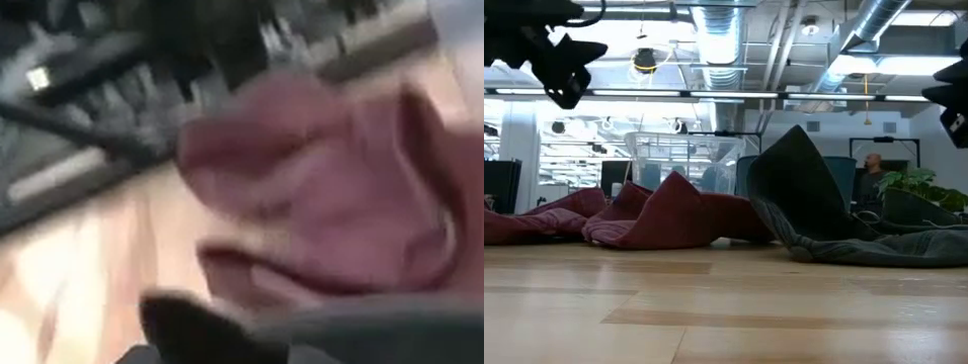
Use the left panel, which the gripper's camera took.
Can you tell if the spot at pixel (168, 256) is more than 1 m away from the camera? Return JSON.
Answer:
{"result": false}
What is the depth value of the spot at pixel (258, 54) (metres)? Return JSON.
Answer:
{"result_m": 0.754}
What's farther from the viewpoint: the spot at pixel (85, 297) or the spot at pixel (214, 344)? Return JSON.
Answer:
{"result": "spot at pixel (85, 297)"}
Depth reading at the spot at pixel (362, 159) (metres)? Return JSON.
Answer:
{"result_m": 0.504}
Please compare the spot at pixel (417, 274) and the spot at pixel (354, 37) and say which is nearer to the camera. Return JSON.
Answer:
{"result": "spot at pixel (417, 274)"}
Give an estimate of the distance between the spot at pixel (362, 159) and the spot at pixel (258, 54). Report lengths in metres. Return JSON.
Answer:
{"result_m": 0.285}
